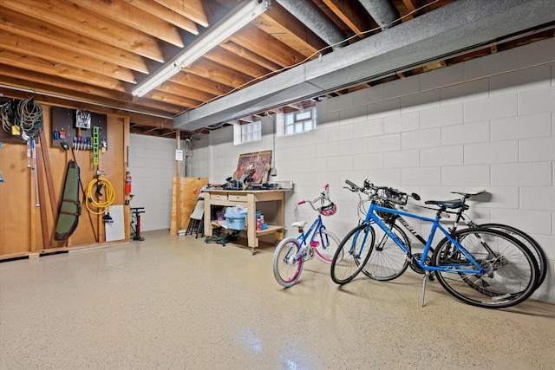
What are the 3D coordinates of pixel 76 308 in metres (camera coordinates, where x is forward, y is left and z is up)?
(2.33, 1.79, -1.10)

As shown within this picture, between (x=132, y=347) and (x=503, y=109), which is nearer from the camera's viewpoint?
(x=132, y=347)

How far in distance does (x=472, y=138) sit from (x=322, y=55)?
1832mm

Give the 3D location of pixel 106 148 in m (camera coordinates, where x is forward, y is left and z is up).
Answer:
(4.74, 3.11, 0.66)

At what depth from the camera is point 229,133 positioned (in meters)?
5.73

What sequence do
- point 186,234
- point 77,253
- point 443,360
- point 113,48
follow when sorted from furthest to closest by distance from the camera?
point 186,234
point 77,253
point 113,48
point 443,360

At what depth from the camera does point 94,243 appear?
14.8ft

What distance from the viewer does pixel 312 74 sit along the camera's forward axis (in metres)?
2.97

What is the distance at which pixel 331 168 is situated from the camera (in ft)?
12.9

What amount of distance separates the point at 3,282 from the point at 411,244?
474 cm

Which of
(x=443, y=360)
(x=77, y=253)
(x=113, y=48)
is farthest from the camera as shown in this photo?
(x=77, y=253)

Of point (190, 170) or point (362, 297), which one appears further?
point (190, 170)

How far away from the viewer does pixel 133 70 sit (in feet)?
11.9

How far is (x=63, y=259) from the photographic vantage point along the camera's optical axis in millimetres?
3863

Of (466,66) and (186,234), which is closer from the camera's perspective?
(466,66)

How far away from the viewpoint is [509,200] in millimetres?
2566

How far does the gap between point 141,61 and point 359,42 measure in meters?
2.61

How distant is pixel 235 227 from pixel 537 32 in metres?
4.12

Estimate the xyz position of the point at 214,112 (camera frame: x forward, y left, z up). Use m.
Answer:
(4.34, 1.05, 1.21)

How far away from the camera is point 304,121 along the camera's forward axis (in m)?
4.49

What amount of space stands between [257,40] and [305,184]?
7.44 feet

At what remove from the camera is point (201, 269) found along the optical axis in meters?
3.37

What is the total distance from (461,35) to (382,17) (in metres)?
0.63
